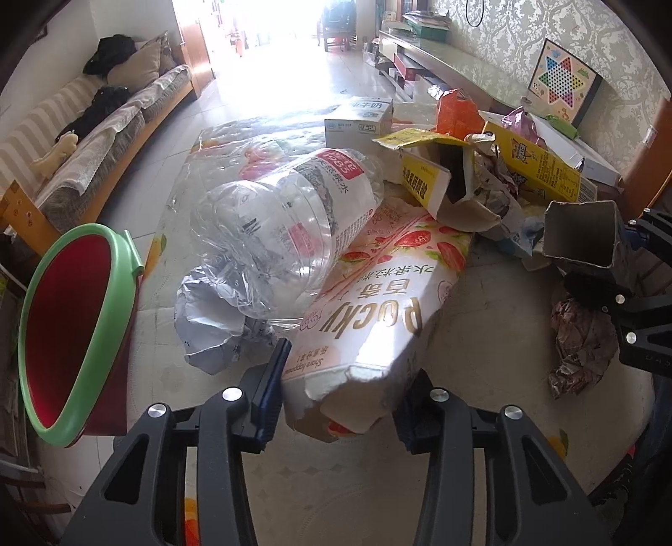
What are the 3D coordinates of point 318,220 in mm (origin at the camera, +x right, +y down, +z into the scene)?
(-8, -26, 104)

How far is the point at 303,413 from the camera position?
0.08 metres

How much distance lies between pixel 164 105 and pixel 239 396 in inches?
74.89

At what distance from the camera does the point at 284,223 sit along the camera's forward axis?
0.327 feet

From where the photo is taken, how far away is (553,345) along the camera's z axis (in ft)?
0.47

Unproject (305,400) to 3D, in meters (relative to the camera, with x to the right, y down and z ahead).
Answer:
(-0.010, 0.037, 0.076)

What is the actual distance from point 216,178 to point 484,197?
0.843 ft

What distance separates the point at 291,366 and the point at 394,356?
39 millimetres

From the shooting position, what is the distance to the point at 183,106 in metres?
1.50

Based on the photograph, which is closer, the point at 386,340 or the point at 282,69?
the point at 386,340

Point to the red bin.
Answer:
(71, 328)

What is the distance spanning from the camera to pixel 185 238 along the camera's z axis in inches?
8.02

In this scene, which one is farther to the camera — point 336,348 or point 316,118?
point 316,118

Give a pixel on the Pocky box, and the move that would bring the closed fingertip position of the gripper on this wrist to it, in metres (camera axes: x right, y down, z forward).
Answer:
(378, 294), offset (0.015, -0.031, -0.038)

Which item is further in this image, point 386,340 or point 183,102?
point 183,102

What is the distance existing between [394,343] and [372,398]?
18mm

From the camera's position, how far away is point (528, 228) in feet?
0.54

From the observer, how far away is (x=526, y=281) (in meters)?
0.17

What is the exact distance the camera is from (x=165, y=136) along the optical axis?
123.8cm
